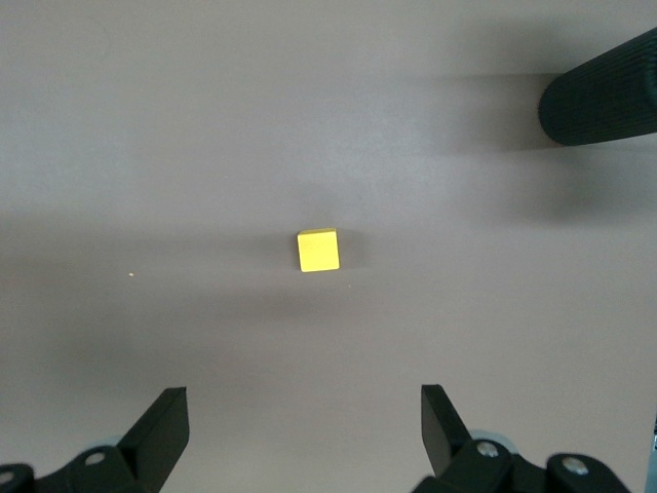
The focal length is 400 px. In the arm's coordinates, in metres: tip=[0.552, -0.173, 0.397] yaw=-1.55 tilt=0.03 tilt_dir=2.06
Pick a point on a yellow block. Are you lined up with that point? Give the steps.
Yellow block: at (318, 243)
Where the gripper would land: (327, 259)
Gap right in the picture ≈ -0.012 m
Gap up in the picture ≈ 0.020 m
Picture right, in the arm's axes = (cos(yaw), sin(yaw)) = (cos(-1.55), sin(-1.55)) = (0.021, -1.000)
Picture up, in the arm's axes = (-sin(yaw), cos(yaw)) = (1.000, 0.021)
Move = gap right * picture right + gap up * picture up = -0.012 * (0.021, -1.000) + 0.020 * (1.000, 0.021) = (0.020, 0.012) m
New position = tip + move = (0.552, -0.173) + (0.020, 0.012) = (0.572, -0.161) m
Distance to move = sqrt(0.020^2 + 0.012^2) = 0.023 m
Lined up (within 0.02 m)? 0.023 >= 0.02, so no
